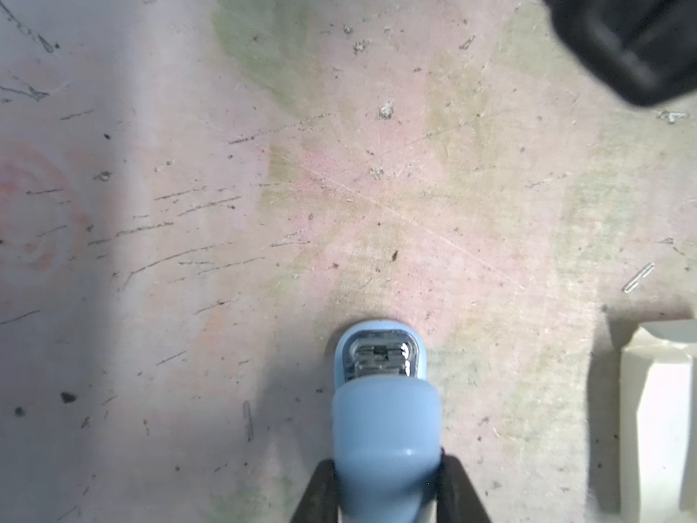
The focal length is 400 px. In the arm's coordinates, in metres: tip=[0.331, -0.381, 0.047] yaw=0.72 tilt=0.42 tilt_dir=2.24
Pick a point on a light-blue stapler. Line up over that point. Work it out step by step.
Light-blue stapler: pixel (381, 396)
Spot straight below the gripper: (381, 475)
Offset right in the picture ≈ 0.000 m
Offset up in the picture ≈ 0.017 m
Picture right, in the arm's axes = (cos(yaw), sin(yaw)) = (cos(0.72), sin(0.72)) = (0.752, 0.659)
Picture up, in the arm's axes = (-sin(yaw), cos(yaw)) = (-0.659, 0.752)
Move = offset right × picture right + offset up × picture up = 0.000 × (0.752, 0.659) + 0.017 × (-0.659, 0.752) = (-0.011, 0.013) m
New position = tip + move = (0.331, -0.381) + (-0.011, 0.013) = (0.320, -0.368) m
Length of the move = √((-0.011)² + 0.013²) = 0.017 m
Lined up already (within 0.02 m)? 0.017 < 0.02, so yes
